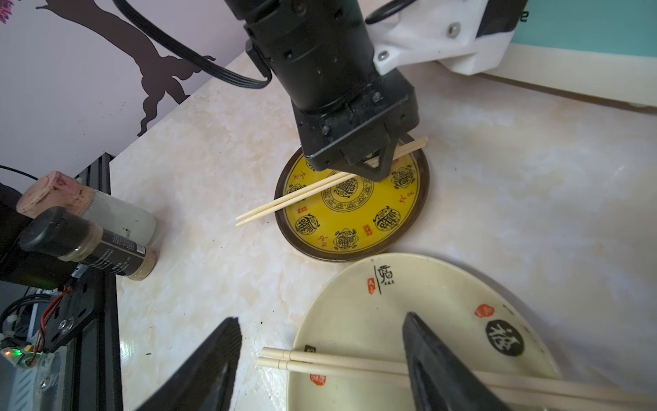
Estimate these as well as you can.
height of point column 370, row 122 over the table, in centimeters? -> 10.9
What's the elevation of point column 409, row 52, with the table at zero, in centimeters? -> 11.6
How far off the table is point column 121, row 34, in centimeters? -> 13.3
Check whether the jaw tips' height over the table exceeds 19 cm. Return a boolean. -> False.
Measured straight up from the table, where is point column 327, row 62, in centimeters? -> 13.2
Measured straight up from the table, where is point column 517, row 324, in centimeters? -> 1.6
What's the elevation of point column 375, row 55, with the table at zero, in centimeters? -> 11.9
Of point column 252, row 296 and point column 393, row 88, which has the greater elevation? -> point column 393, row 88
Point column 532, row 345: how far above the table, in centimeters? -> 1.5
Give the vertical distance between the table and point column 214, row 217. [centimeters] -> 0.0
